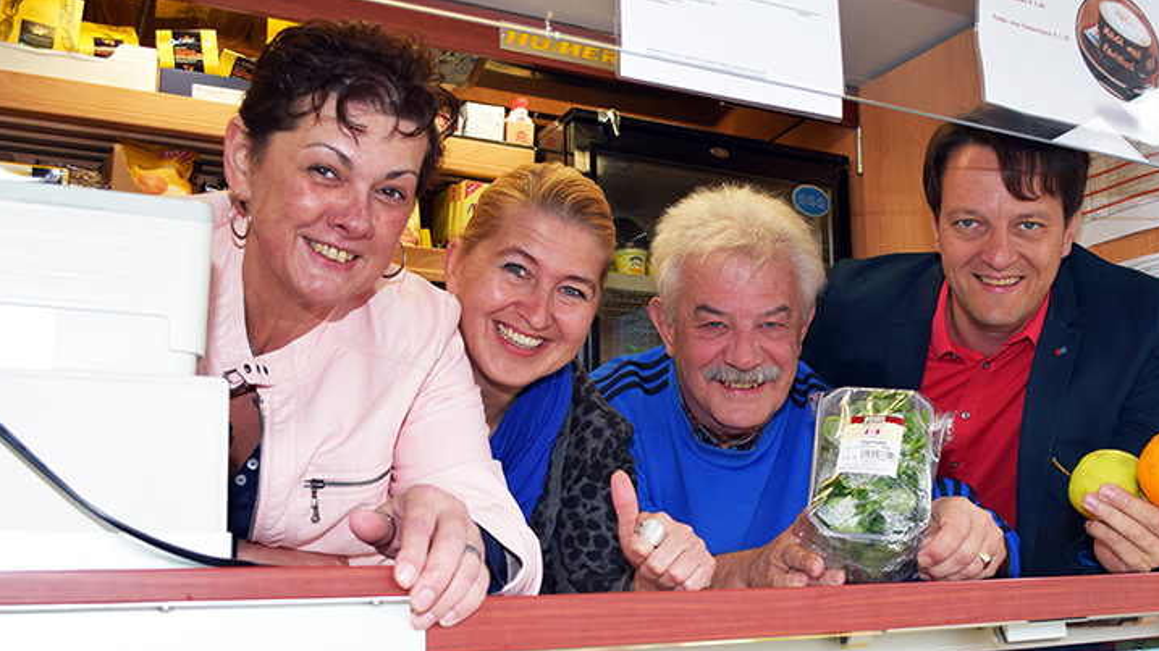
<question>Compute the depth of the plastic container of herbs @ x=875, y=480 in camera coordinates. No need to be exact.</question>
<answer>4 feet</answer>
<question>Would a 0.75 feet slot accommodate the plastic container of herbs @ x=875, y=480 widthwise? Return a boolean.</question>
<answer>true</answer>
